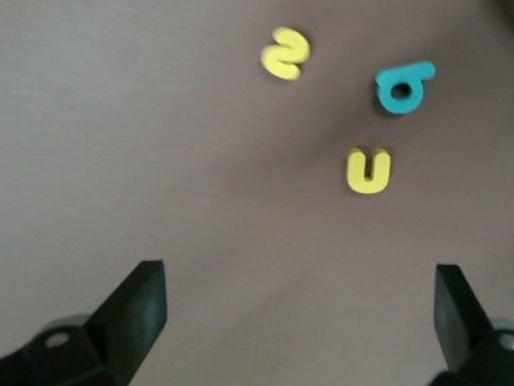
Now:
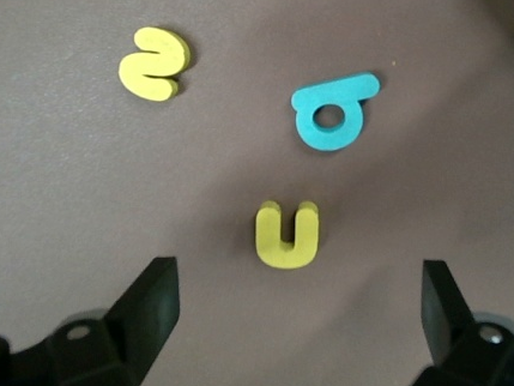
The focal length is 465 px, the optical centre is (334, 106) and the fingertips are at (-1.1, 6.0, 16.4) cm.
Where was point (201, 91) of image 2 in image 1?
[315, 72]
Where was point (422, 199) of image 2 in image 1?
[459, 148]
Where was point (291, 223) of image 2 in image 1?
[371, 163]
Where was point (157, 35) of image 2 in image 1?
[289, 34]
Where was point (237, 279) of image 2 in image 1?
[333, 201]
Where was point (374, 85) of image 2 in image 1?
[431, 70]
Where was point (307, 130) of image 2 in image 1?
[386, 99]
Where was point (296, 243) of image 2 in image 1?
[374, 176]
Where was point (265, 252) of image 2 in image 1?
[353, 182]
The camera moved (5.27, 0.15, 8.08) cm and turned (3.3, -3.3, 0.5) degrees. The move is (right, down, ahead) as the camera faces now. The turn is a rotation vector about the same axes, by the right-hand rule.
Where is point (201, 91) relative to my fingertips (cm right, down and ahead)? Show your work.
Match in image 1: (315, 72)
Lens distortion: small
With the camera's turn undone = (315, 72) rotated by (-3.3, 3.3, -0.5) degrees = (342, 99)
Disparity in x = 342 - 201 = 141 px
Pixels from centre = 342 - 334 = 8 px
Depth = (focal length * move right - pixels from centre * move ahead) / disparity = (465 * 5.27 - 8 * 8.08) / 141 = (2450.55 - 64.64) / 141 = 2385.91 / 141 = 16.9 cm
Right of the camera = (x - centre x) * depth / focal length = (201 - 334) * 16.9 / 465 = -4.8 cm
Down from the camera = (y - centre y) * depth / focal length = (91 - 106) * 16.9 / 465 = -0.5 cm
Offset = (right, down, depth) - fingertips = (-4.8, -0.5, 16.9) - (-1.1, 6.0, 16.4) = (-3.7, -6.5, 0.5) cm
Between the fingers? no
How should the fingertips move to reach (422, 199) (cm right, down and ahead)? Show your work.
Match in image 1: (459, 148)
Lens distortion: small
With the camera's turn undone = (459, 148) rotated by (-3.3, 3.3, -0.5) degrees = (490, 175)
Disparity in x = 490 - 422 = 68 px
Pixels from centre = 490 - 334 = 156 px
Depth = (focal length * move right - pixels from centre * move ahead) / disparity = (465 * 5.27 - 156 * 8.08) / 68 = (2450.55 - 1260.48) / 68 = 1190.07 / 68 = 17.5 cm
Right of the camera = (x - centre x) * depth / focal length = (422 - 334) * 17.5 / 465 = 3.3 cm
Down from the camera = (y - centre y) * depth / focal length = (199 - 106) * 17.5 / 465 = 3.5 cm
Offset = (right, down, depth) - fingertips = (3.3, 3.5, 17.5) - (-1.1, 6.0, 16.4) = (4.4, -2.5, 1.1) cm
Between the fingers? no
